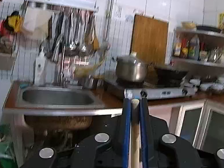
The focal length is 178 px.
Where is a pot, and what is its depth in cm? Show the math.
Position in the image: (131, 69)
Edge pixels: (116, 66), (147, 67)
Apparent span = sqrt((147 - 116)^2 + (67 - 66)^2) = 31 px
Real span ≈ 22.8 cm
Distance = focal length * real span / apparent span = 178 * 22.8 / 31 = 130.9 cm
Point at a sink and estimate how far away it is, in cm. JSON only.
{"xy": [56, 97], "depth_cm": 102.8}
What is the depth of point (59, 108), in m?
0.849
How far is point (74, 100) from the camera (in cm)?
103.7
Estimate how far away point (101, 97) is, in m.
1.179
